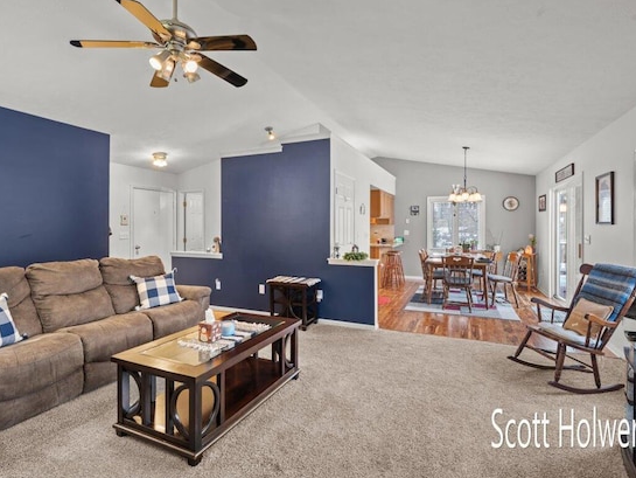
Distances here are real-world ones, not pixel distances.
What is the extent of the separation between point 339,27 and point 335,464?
8.92ft

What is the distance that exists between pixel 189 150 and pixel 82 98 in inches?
81.4

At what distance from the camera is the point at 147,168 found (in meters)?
6.32

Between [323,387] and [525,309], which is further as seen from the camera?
[525,309]

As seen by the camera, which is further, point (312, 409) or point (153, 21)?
point (312, 409)

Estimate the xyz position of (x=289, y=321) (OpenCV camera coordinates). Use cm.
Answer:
(-24, 71, 299)

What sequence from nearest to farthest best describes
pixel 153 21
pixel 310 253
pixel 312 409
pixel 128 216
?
pixel 153 21, pixel 312 409, pixel 310 253, pixel 128 216

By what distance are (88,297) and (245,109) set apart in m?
2.60

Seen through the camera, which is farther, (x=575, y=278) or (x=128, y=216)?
(x=128, y=216)

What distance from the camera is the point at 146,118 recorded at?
4.12m

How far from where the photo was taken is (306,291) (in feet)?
14.3

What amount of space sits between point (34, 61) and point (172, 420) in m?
2.93

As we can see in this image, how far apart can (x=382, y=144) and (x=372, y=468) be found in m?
5.67

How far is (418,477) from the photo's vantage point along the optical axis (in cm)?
179

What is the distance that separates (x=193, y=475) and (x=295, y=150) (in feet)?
12.8

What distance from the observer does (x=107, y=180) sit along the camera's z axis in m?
4.47

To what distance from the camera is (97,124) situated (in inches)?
160

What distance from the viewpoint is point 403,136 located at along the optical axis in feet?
18.4

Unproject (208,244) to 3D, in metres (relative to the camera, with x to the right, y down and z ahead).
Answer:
(-2.09, 0.11, 6.70)

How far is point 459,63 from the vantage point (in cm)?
266

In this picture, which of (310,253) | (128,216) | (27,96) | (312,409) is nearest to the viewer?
(312,409)

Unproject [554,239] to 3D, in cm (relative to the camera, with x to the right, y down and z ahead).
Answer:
(413, 0, 603)

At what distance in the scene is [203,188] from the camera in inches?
264
